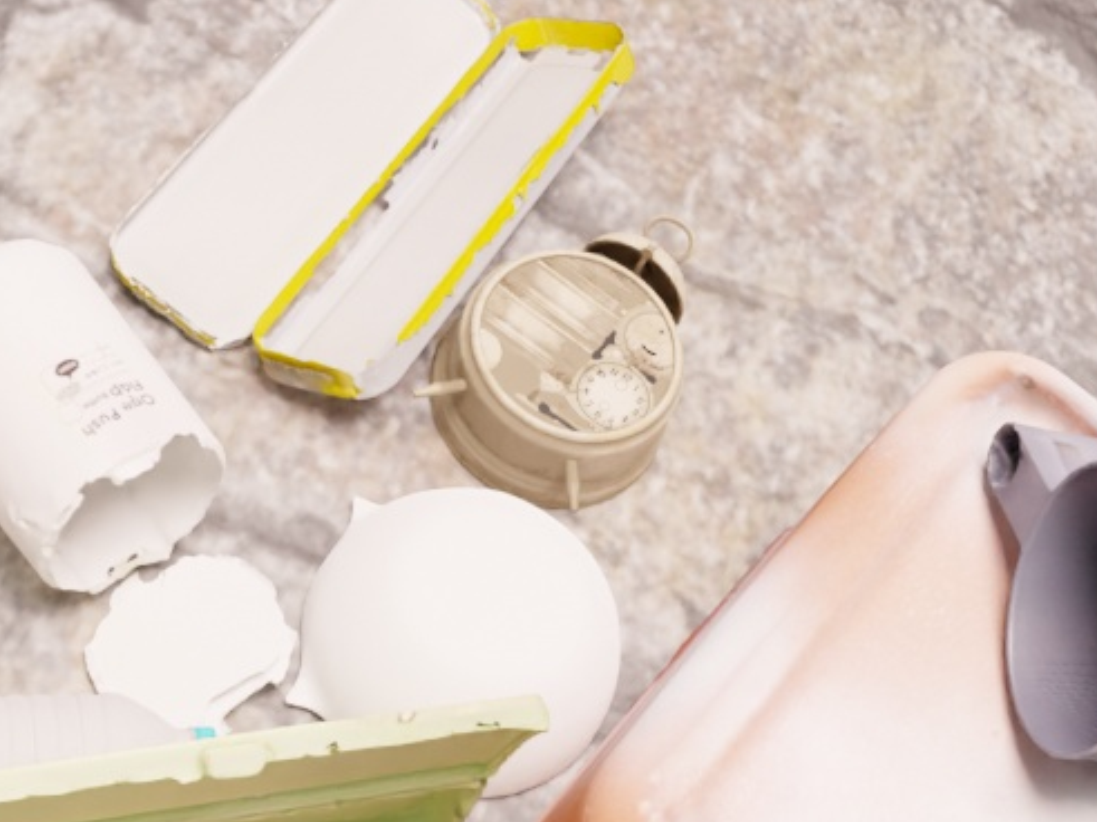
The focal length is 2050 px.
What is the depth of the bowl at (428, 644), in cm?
70.9
